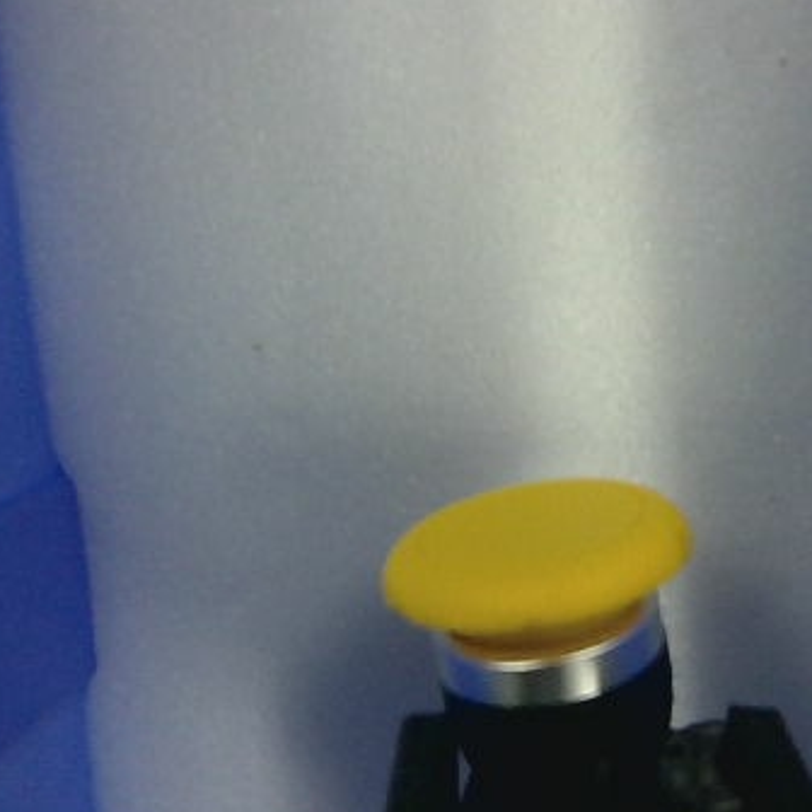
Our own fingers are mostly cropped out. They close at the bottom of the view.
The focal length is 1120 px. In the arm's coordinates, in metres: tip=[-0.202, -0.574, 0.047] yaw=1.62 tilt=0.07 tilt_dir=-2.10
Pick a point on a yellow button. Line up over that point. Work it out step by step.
Yellow button: pixel (537, 559)
Spot straight below the gripper: (590, 781)
Error right in the picture ~ -0.006 m
Error up in the picture ~ 0.034 m
Picture right, in the arm's axes = (cos(yaw), sin(yaw)) = (cos(1.62), sin(1.62)) = (-0.049, 0.999)
Picture up, in the arm's axes = (-sin(yaw), cos(yaw)) = (-0.999, -0.049)
Move = error right * picture right + error up * picture up = -0.006 * (-0.049, 0.999) + 0.034 * (-0.999, -0.049) = (-0.034, -0.008) m
Target = tip + move = (-0.202, -0.574) + (-0.034, -0.008) = (-0.236, -0.582) m
Distance to move = sqrt((-0.034)**2 + (-0.008)**2) = 0.035 m
Lined up to begin with (within 0.02 m)? 0.035 >= 0.02, so no
